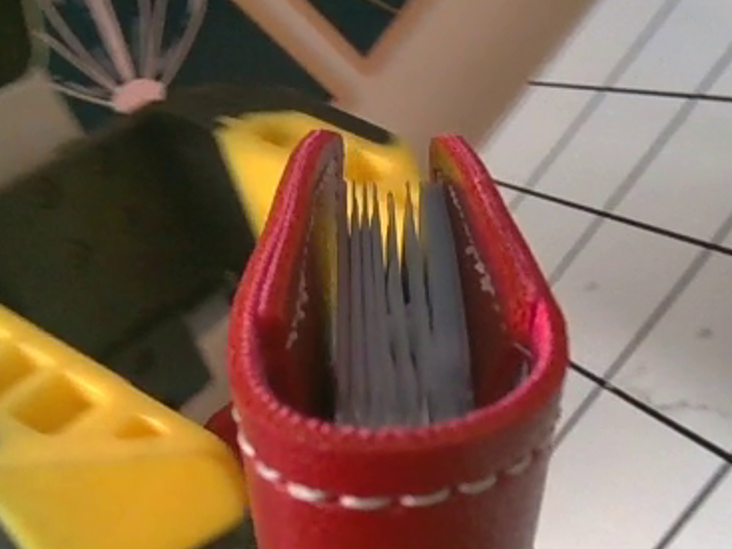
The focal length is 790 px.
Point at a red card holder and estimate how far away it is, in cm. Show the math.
Pixel: (395, 532)
Edges: (250, 494), (541, 494)
Apparent size = 541 - 250 = 291 px
Physical size: about 1.7 cm
Distance = focal length * physical size / apparent size = 790 * 1.7 / 291 = 4.6 cm
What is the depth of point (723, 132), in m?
0.493
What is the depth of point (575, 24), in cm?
70.2
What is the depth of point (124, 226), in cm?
18.7
